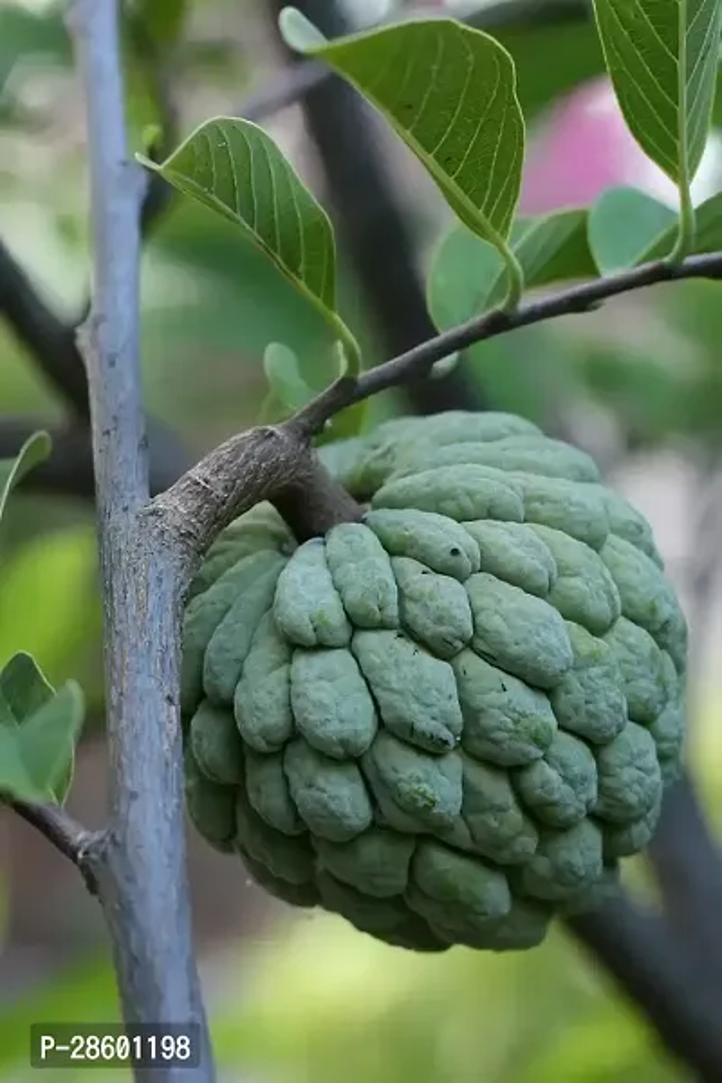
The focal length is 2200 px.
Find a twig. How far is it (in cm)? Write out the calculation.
Location: (60, 834)
Opposite edges: (9, 802), (96, 885)
Size in the image = √((96 - 9)² + (885 - 802)²) = 120 px
True size ≈ 1.6 cm
Depth = focal length × true size / size in the image = 2200 × 1.6 / 120 = 29.3 cm
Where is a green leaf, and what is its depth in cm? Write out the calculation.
Location: (441, 111)
Opposite edges: (293, 9), (520, 287)
Size in the image = √((520 - 293)² + (287 - 9)²) = 359 px
True size ≈ 5.4 cm
Depth = focal length × true size / size in the image = 2200 × 5.4 / 359 = 33.1 cm
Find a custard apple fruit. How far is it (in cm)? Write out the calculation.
Location: (439, 688)
Opposite edges: (313, 905), (576, 450)
Size in the image = √((576 - 313)² + (905 - 450)²) = 526 px
True size ≈ 8.8 cm
Depth = focal length × true size / size in the image = 2200 × 8.8 / 526 = 36.8 cm
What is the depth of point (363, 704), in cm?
35.6
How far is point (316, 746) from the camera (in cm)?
35.6
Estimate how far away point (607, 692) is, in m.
0.365
